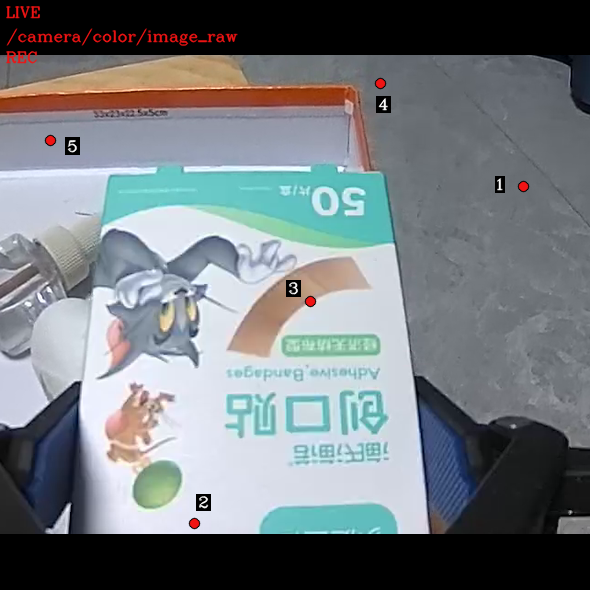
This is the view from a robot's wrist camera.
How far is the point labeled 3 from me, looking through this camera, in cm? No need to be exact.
13 cm.
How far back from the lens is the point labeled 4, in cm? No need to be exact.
121 cm.
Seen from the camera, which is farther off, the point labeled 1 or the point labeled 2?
The point labeled 1.
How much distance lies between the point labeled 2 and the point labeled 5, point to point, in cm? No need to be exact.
30 cm.
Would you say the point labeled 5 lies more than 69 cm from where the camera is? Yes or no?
No.
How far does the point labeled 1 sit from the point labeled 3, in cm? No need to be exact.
95 cm.
